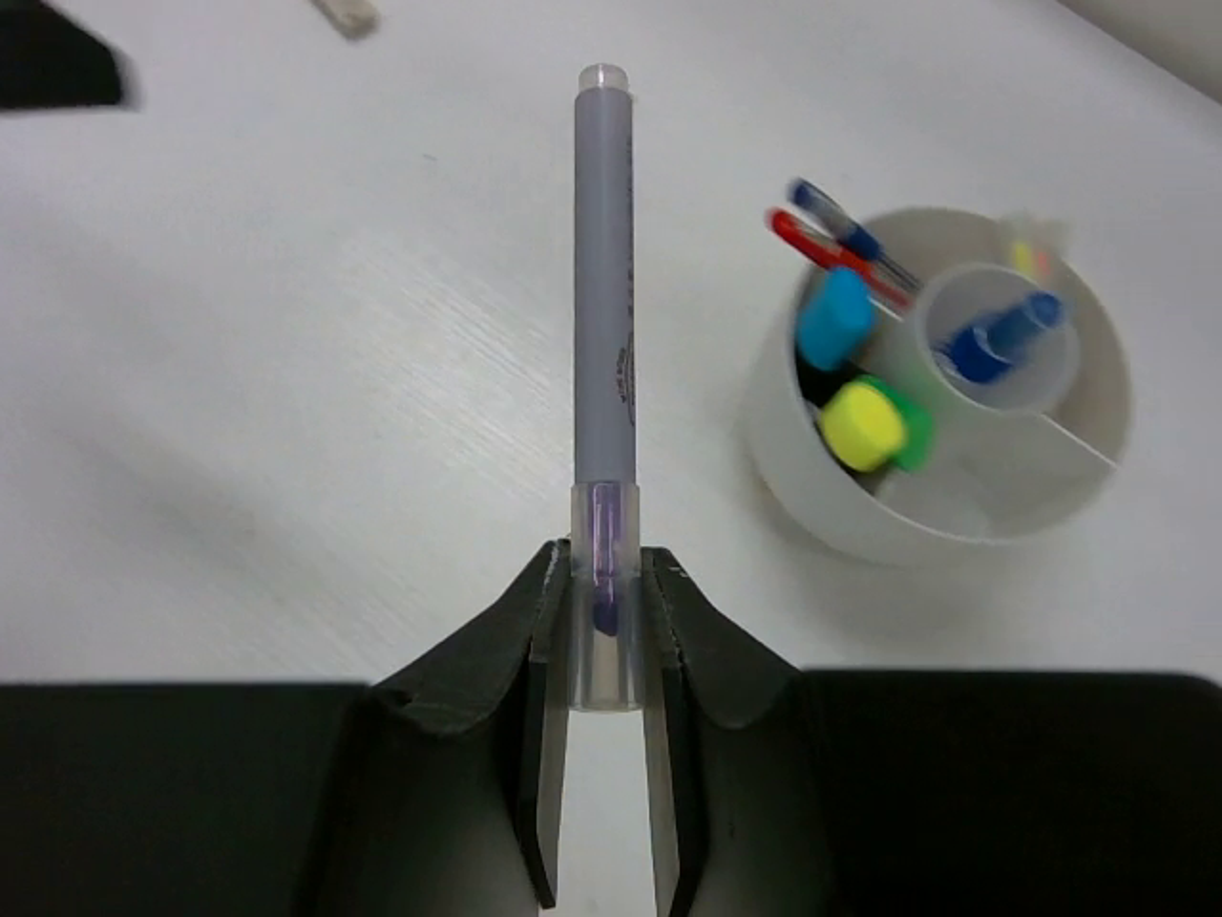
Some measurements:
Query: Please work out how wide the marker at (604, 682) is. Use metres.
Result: 0.010 metres
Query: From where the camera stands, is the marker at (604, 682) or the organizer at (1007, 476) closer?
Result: The marker, it seems.
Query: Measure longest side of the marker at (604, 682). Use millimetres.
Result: 114 millimetres end to end.
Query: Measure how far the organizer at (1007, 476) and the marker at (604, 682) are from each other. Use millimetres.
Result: roughly 258 millimetres
